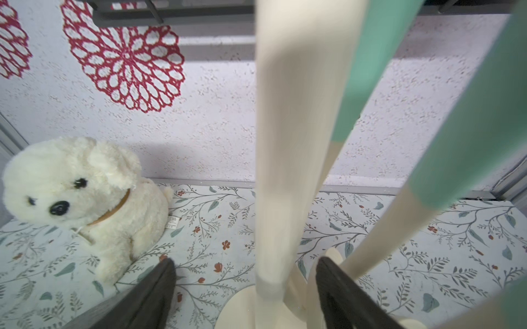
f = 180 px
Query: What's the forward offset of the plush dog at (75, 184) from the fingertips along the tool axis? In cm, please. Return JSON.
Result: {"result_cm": 13.2}
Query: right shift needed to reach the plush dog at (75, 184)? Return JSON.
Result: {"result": false}
